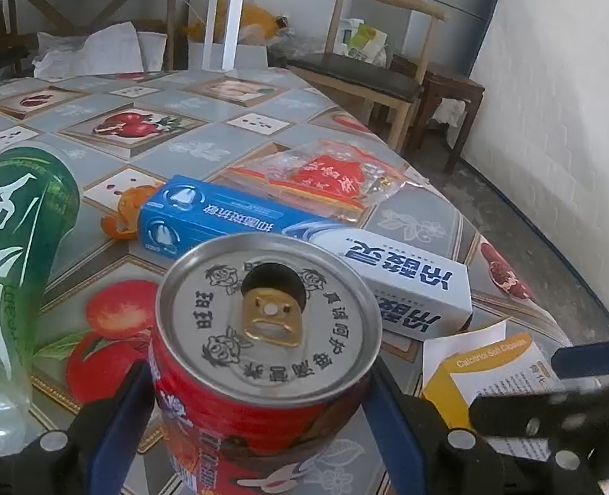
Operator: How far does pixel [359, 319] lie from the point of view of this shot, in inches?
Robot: Approximately 4.0 in
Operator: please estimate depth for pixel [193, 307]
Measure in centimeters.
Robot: Approximately 9.1 cm
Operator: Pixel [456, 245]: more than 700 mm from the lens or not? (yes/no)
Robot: No
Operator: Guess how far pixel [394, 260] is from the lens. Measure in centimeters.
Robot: Approximately 21.9 cm
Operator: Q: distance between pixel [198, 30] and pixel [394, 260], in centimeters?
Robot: Approximately 190.4 cm
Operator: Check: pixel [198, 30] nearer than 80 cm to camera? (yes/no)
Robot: No
